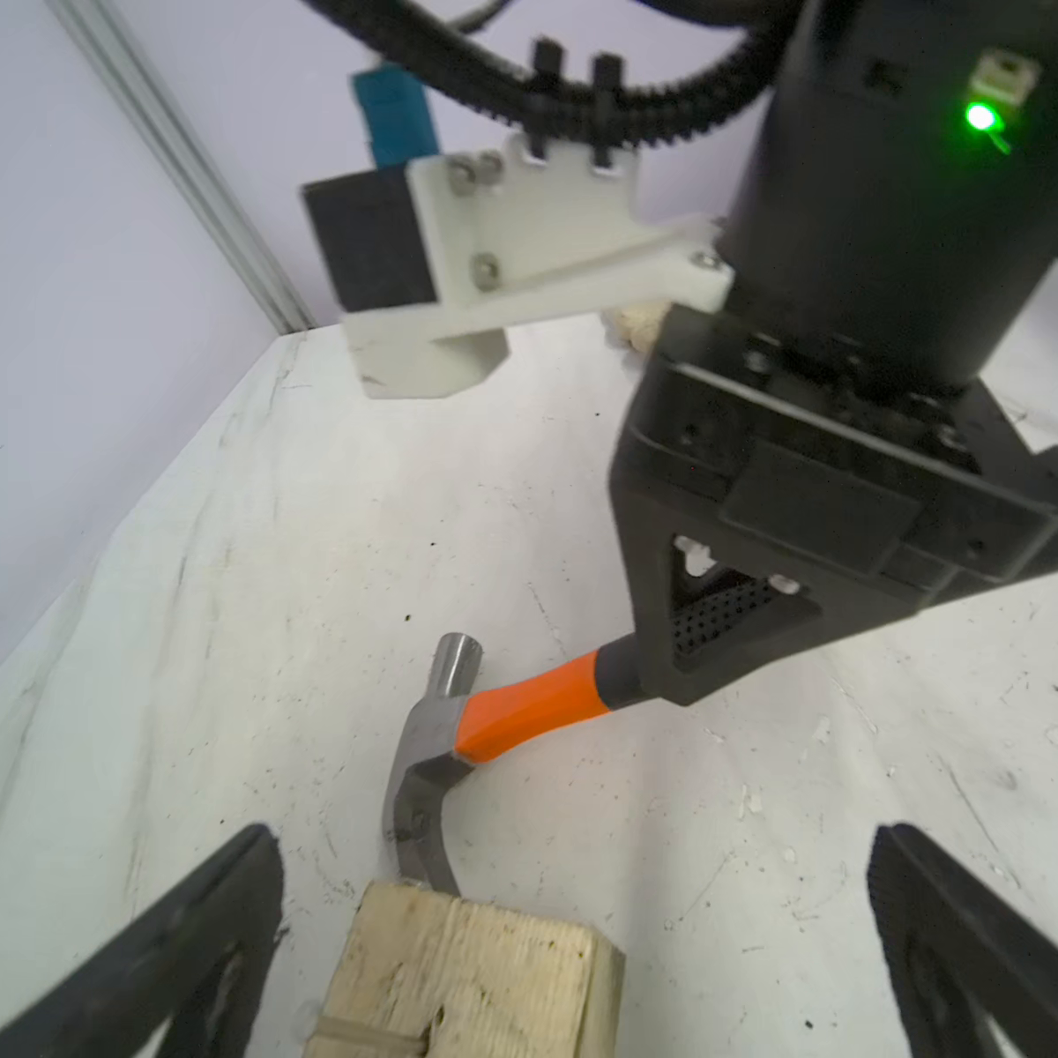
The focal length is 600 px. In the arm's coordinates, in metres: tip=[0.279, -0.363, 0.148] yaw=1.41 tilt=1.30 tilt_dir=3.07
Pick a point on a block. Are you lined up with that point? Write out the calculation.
Block: pixel (479, 980)
Going straight down, the gripper lands at: (720, 1016)
Offset right in the image ≈ -0.061 m
Offset up in the image ≈ 0.004 m
Image right, in the arm's axes = (cos(yaw), sin(yaw)) = (cos(1.41), sin(1.41)) = (0.160, 0.987)
Image up, in the arm's axes = (-sin(yaw), cos(yaw)) = (-0.987, 0.160)
Move = offset right × image right + offset up × image up = -0.061 × (0.160, 0.987) + 0.004 × (-0.987, 0.160) = (-0.014, -0.060) m
Target = tip + move = (0.279, -0.363) + (-0.014, -0.060) = (0.265, -0.423) m
Length of the move = √((-0.014)² + (-0.060)²) = 0.062 m
Lined up (within 0.02 m)? 0.062 ≥ 0.02, so no
